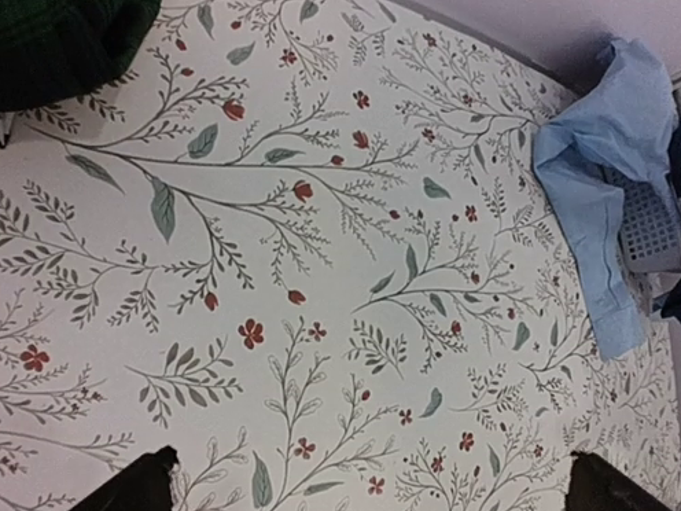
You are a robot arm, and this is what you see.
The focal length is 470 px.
Q: Identify whichever of the surface at (536, 236) and the surface at (490, 506) lies farther from the camera.
A: the surface at (536, 236)
Q: Estimate the distance from the camera to the surface at (148, 15). Roughly is fine.
A: about 253 millimetres
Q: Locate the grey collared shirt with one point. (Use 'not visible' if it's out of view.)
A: not visible
Q: How far away from the viewer does the white lattice basket sit? Roughly is fine. (Use 'not visible' if it's out of view.)
A: about 528 millimetres
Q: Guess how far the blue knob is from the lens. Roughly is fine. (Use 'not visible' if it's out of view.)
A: not visible
